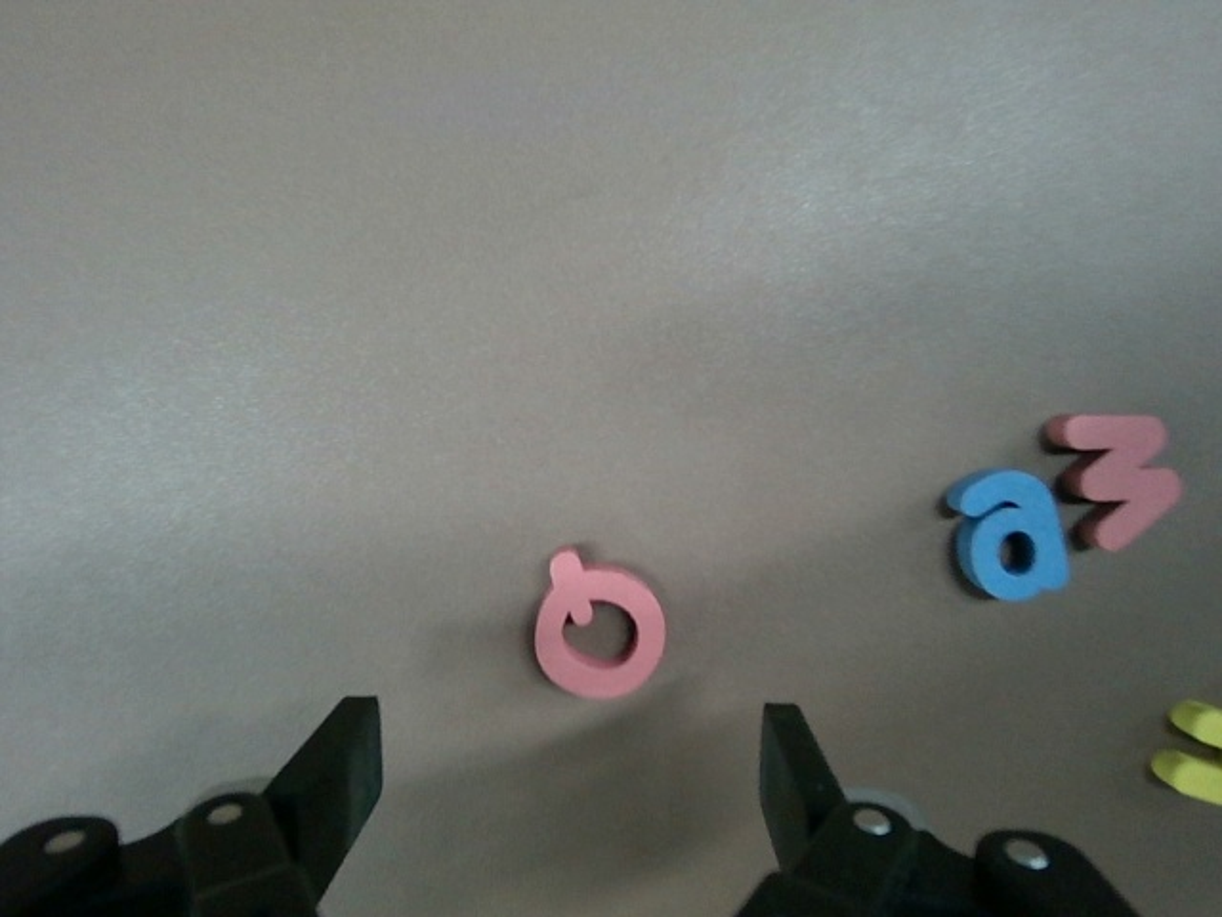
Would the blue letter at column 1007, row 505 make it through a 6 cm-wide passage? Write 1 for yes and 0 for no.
1
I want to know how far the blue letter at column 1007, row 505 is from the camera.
0.185 m
